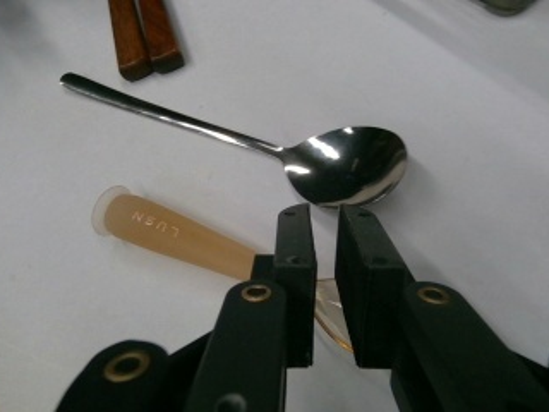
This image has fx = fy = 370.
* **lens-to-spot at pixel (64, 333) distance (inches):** 5.6
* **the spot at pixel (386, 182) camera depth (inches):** 4.4
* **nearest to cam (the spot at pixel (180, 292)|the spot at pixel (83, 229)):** spot at pixel (180, 292)
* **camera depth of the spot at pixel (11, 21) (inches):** 9.5
